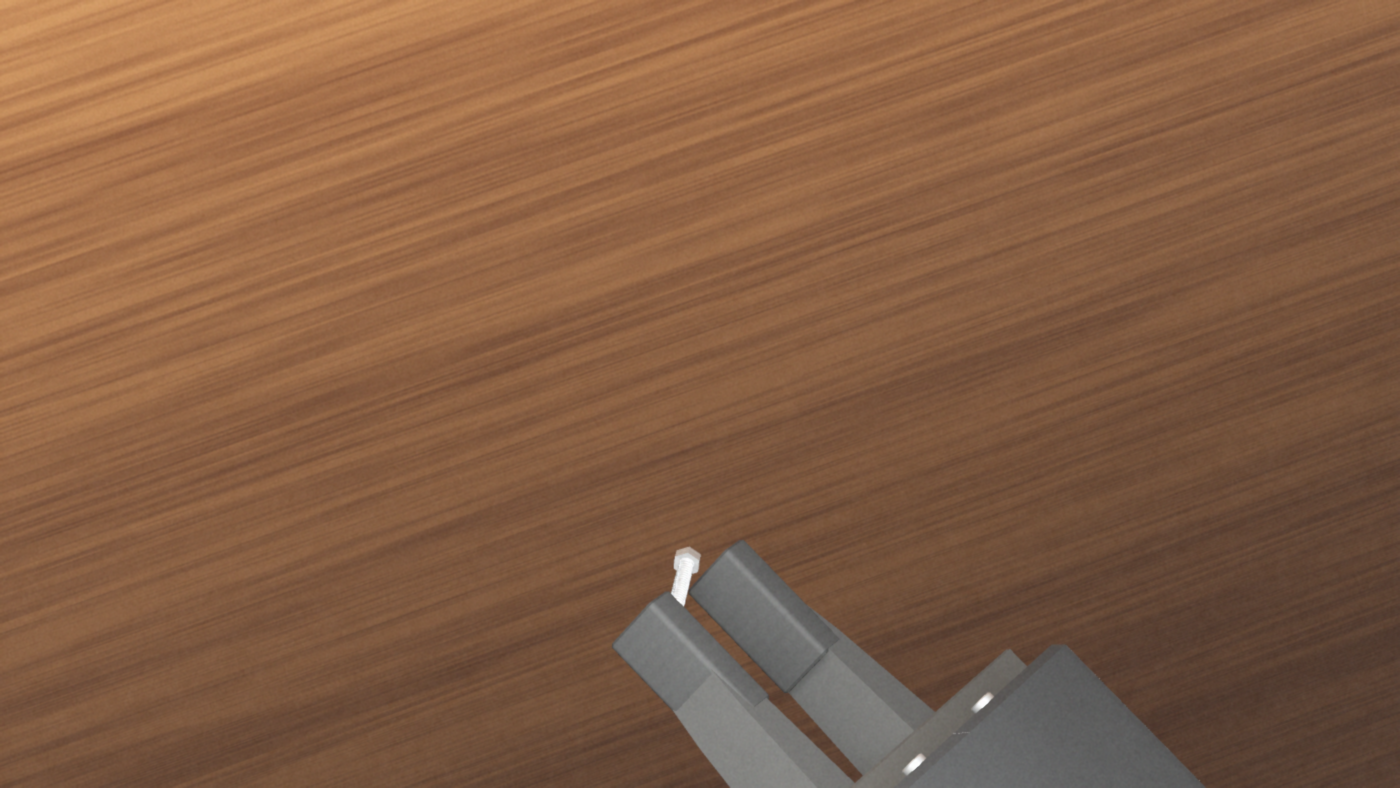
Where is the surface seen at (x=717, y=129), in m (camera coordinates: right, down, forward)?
(0.003, -0.052, 0.750)

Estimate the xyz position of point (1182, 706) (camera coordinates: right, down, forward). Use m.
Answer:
(0.182, 0.118, 1.423)

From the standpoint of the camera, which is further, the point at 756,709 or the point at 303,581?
the point at 303,581

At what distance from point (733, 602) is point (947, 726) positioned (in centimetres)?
4.7

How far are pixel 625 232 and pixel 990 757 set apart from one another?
151 millimetres

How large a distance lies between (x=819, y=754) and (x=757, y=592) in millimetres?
42

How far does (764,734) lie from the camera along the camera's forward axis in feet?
2.27

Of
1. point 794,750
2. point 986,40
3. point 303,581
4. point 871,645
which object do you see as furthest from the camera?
point 871,645

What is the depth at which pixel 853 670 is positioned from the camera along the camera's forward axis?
72.5 centimetres

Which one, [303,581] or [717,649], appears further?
[303,581]

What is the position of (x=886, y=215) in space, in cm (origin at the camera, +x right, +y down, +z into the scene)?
(4.1, -3.9, 82.9)

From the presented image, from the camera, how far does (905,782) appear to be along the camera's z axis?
67.0 cm

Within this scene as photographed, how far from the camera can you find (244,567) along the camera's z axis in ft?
2.90

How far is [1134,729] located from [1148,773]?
0.037 ft

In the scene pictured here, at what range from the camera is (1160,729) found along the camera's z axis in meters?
1.45

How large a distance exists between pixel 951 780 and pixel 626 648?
2.67 inches

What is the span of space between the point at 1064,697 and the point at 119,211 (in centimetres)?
20.1

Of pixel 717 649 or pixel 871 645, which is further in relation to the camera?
pixel 871 645

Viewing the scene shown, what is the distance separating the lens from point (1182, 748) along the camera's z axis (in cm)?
149.7

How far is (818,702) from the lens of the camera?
2.393 feet

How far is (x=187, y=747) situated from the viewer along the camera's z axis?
1.00m

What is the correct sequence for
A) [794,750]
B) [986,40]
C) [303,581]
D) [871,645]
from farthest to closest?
[871,645]
[303,581]
[986,40]
[794,750]

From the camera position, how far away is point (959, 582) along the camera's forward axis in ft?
3.73
